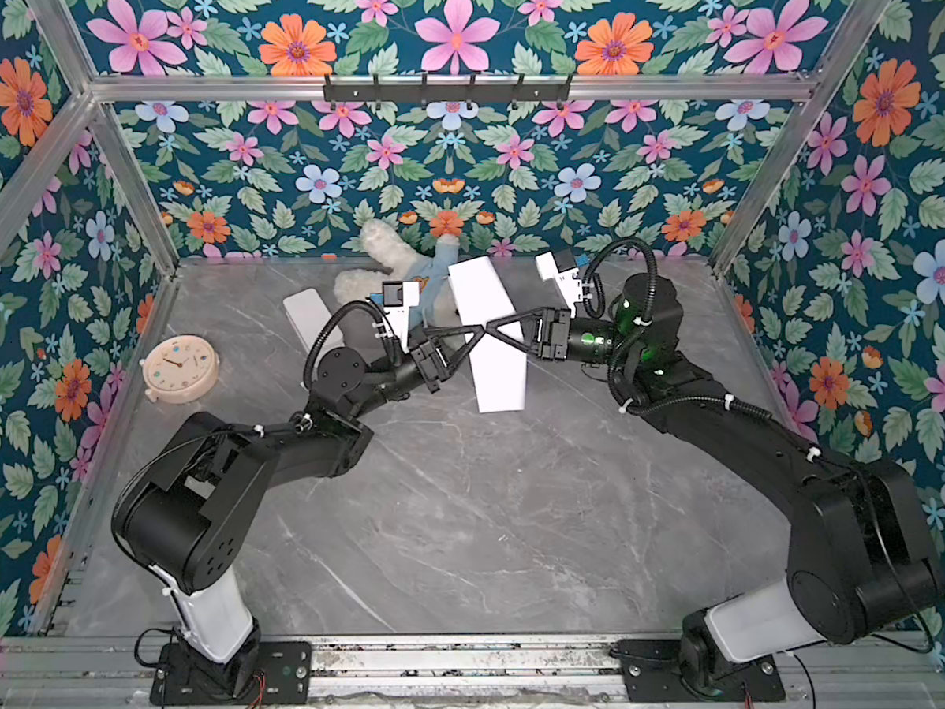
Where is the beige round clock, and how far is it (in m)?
(177, 368), 1.023 m
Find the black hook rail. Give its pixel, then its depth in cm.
(376, 92), 93.5 cm
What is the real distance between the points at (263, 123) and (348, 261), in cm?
34.7
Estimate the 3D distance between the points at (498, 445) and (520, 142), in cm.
54.1
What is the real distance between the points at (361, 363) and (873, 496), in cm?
49.2
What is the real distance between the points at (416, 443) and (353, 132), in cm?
55.7
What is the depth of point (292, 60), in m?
0.927
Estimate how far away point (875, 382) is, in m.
0.866
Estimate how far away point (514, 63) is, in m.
0.932
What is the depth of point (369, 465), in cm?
94.0
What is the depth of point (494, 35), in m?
0.895
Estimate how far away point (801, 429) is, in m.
1.028
